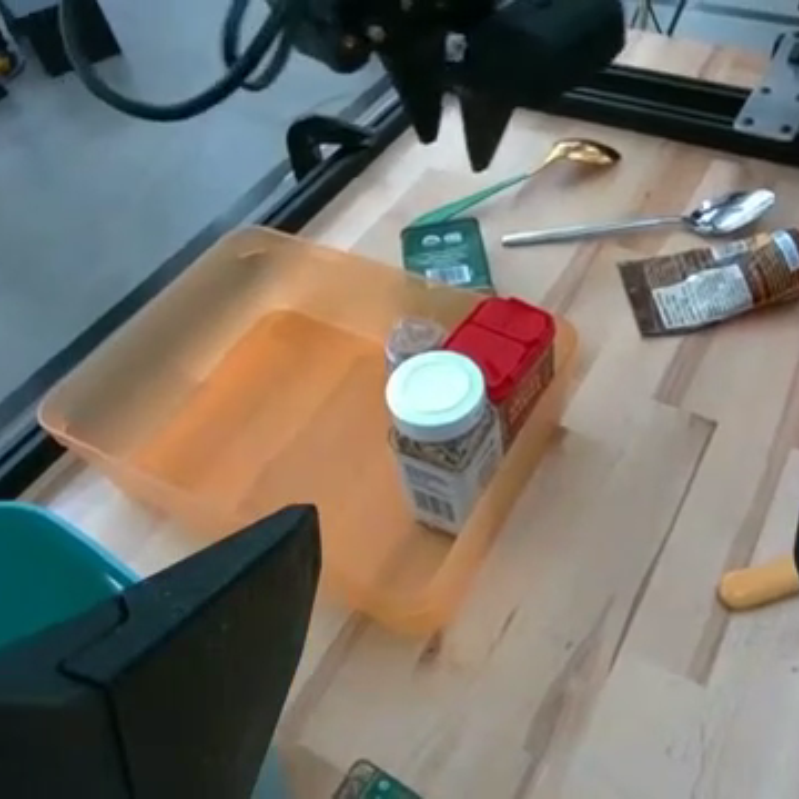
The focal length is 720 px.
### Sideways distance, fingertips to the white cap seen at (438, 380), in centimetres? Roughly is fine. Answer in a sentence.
The sideways correction needed to align the end effector with the white cap seen at (438, 380) is 4 cm to the left.

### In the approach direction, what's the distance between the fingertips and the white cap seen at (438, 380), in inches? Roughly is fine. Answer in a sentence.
Looking down the gripper's axis, the fingertips are behind the white cap seen at (438, 380) by 9 in.

